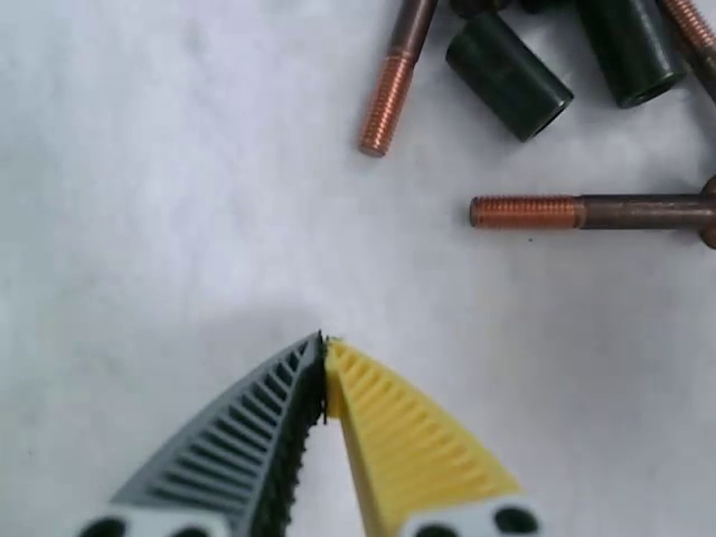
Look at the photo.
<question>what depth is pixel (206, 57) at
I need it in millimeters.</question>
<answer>Roughly 145 millimeters from the viewpoint.</answer>
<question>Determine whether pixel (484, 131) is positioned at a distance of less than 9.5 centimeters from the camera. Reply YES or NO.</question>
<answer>NO.</answer>
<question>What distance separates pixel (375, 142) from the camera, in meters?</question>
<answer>Pixel (375, 142) sits about 0.135 meters away.</answer>
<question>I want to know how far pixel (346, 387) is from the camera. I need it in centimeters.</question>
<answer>11.0 centimeters, roughly.</answer>
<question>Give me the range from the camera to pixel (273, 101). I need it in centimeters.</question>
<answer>I'd estimate 14.4 centimeters.</answer>
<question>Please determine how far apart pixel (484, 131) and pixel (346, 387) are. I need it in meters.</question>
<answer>The distance is about 0.081 meters.</answer>
